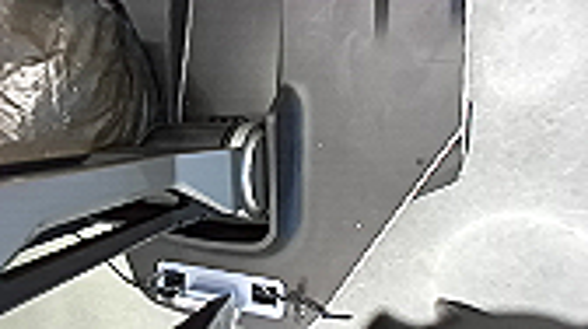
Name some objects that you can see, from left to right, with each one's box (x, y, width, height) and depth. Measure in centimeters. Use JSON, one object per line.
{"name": "shiny brown plastic bag", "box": [0, 0, 150, 164], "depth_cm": 31.3}
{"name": "dark gray plastic panel", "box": [130, 0, 332, 301], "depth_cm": 38.6}
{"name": "white plastic bracket", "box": [158, 262, 129, 56], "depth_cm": 48.7}
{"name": "dark gray plastic panel", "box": [186, 0, 94, 119], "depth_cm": 48.8}

